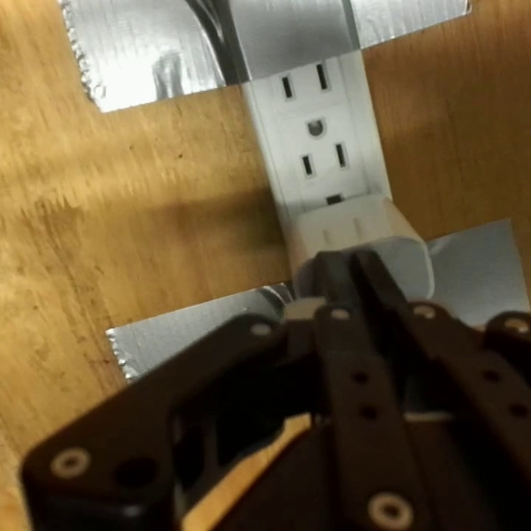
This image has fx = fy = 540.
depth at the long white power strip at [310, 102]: 0.192 m
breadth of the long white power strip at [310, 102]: 0.042 m
